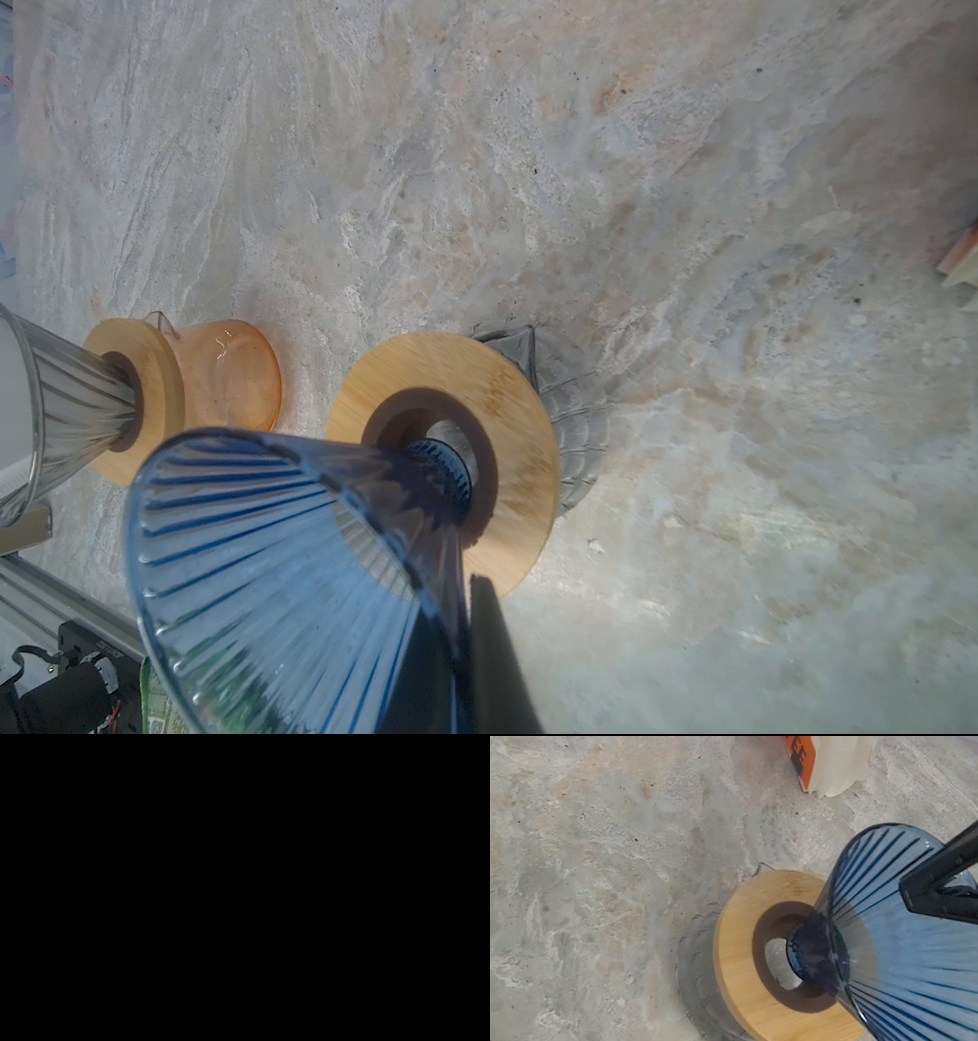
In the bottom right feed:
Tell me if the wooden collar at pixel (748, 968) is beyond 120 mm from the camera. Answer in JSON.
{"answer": true}
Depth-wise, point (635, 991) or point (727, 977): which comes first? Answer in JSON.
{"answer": "point (727, 977)"}
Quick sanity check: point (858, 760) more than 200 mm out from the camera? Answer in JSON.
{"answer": true}
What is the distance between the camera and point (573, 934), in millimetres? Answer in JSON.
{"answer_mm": 327}
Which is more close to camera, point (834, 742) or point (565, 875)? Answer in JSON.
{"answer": "point (565, 875)"}
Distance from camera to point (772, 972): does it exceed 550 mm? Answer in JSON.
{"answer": false}
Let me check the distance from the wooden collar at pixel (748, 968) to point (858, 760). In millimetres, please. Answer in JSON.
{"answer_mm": 266}
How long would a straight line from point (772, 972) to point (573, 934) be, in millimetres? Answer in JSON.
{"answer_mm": 158}
